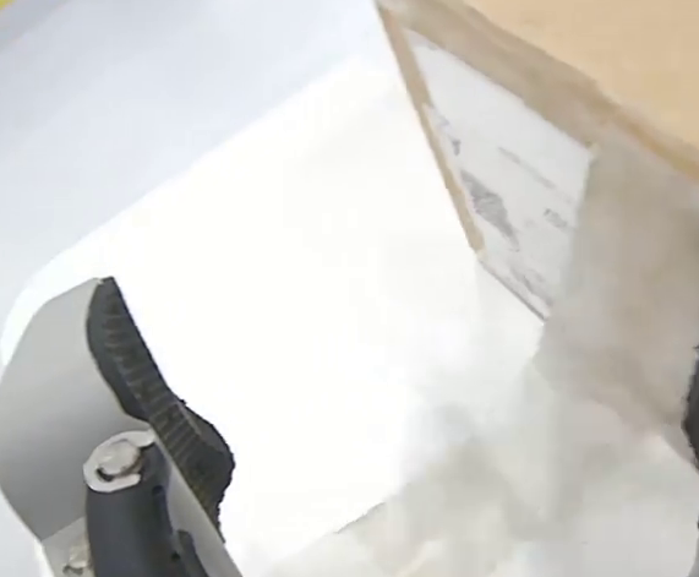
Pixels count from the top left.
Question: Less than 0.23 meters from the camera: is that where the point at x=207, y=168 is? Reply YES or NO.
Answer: NO

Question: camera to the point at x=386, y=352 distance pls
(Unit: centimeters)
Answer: Approximately 27.1 centimeters.

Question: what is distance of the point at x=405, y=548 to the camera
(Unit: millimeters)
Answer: Close to 225 millimeters.

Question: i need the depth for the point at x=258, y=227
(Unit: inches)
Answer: Looks like 13.5 inches.

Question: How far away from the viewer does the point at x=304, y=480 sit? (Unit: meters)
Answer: Maybe 0.258 meters.

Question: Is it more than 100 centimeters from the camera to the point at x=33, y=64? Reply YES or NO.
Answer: YES

